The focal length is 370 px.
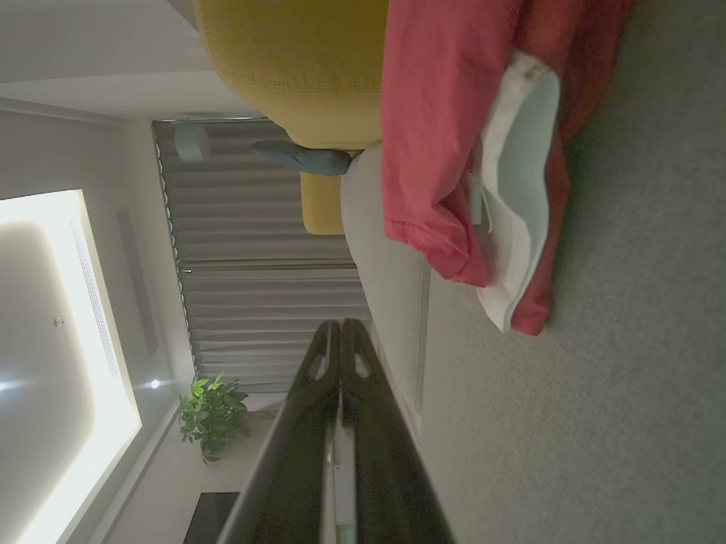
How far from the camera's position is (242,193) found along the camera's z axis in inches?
146.53

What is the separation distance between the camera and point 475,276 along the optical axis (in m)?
0.215

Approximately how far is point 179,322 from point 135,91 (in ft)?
8.503

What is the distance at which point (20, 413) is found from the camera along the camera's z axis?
226.8 cm

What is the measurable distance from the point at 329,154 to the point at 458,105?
68.23 inches

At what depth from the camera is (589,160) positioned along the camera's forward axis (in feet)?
0.570

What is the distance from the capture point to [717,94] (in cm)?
12.1

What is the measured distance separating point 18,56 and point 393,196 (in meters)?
2.229

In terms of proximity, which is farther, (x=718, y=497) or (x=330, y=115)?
(x=330, y=115)

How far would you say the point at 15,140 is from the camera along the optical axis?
215.5 centimetres

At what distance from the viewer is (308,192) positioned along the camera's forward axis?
2.850 meters

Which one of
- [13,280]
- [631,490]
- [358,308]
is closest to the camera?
[631,490]

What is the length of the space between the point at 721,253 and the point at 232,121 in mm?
3927

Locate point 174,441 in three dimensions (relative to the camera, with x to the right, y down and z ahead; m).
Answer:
(-1.912, 1.720, 3.528)

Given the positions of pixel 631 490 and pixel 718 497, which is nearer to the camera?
pixel 718 497

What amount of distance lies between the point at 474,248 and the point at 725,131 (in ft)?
0.352

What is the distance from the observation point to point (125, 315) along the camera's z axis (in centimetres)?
333.3

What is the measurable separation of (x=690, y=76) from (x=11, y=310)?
3.240 m

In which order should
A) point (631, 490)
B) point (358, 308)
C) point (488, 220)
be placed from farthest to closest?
1. point (358, 308)
2. point (488, 220)
3. point (631, 490)

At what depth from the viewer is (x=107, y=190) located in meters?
3.128

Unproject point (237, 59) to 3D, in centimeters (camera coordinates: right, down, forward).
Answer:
(-16.5, -28.0, 50.0)

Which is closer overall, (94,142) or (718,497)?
(718,497)

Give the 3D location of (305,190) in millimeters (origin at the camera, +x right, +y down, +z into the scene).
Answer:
(-441, -615, 2870)
